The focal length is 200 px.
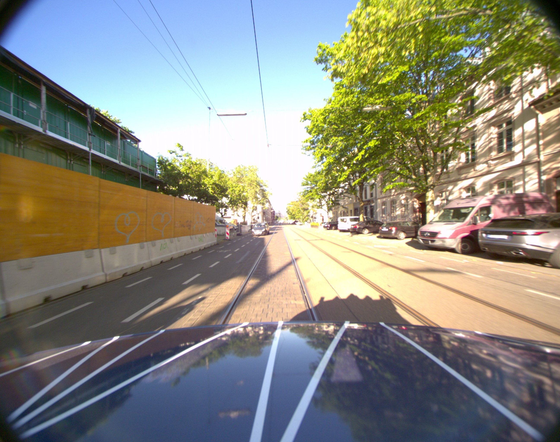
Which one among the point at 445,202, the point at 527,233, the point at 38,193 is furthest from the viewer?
the point at 445,202

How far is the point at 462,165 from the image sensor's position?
49.5 ft

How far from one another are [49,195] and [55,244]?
3.72ft

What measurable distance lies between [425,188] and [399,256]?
20.5ft

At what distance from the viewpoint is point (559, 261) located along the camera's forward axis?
574cm

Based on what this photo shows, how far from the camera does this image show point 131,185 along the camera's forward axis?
1715cm

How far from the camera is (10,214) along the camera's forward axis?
377 cm

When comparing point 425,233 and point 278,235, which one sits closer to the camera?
point 425,233

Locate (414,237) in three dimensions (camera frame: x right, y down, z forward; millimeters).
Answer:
(10725, 1160, 15770)

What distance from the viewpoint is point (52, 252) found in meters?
4.50

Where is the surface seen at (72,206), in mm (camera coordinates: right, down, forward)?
(-5201, -418, 4894)

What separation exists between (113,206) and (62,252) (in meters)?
1.86

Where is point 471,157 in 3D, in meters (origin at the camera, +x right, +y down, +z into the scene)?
(14.06, -4.90, 14.54)

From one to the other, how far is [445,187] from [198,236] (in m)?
20.0

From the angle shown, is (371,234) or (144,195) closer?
(144,195)

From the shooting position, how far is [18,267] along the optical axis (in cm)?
389

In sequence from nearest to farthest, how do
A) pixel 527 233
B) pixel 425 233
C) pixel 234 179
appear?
pixel 527 233
pixel 425 233
pixel 234 179

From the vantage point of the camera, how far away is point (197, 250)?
39.3 feet

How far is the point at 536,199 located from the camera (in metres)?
8.66

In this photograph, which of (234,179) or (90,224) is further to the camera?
(234,179)

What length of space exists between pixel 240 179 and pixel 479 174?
61.2 metres

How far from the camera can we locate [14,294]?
3.79 metres

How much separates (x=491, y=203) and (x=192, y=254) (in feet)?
48.1
